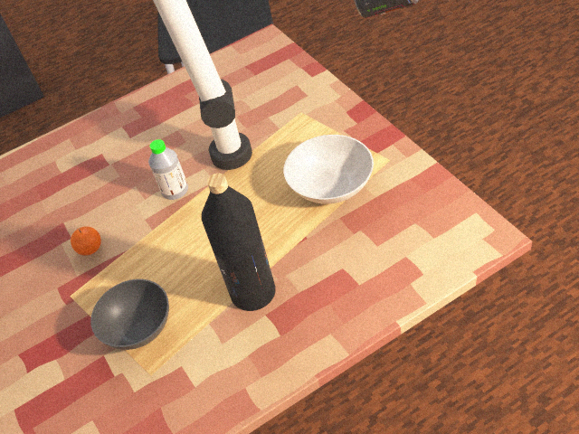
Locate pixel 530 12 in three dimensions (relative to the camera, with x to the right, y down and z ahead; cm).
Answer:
(109.4, -93.0, 315.2)

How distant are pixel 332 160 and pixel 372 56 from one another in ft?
5.698

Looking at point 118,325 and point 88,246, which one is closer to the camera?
point 118,325

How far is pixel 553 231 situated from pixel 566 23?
120.0 centimetres

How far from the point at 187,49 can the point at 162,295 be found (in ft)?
1.537

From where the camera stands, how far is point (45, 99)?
325.8cm

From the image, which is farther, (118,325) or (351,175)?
(351,175)

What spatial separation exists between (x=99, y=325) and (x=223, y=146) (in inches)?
18.59

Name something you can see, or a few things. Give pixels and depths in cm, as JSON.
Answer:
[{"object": "bottle", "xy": [167, 171], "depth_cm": 145.3}]

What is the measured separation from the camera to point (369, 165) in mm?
1433

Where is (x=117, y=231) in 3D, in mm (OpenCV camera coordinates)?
(-367, 30, 1481)

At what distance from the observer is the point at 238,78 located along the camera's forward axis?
1.763 meters

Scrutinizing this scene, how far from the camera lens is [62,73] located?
11.078ft

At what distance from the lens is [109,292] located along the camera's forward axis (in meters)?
1.309

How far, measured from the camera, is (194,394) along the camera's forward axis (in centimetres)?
120.3

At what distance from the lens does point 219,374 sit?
122.1cm

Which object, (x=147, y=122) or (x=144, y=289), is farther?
(x=147, y=122)

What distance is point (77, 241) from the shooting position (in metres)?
1.409
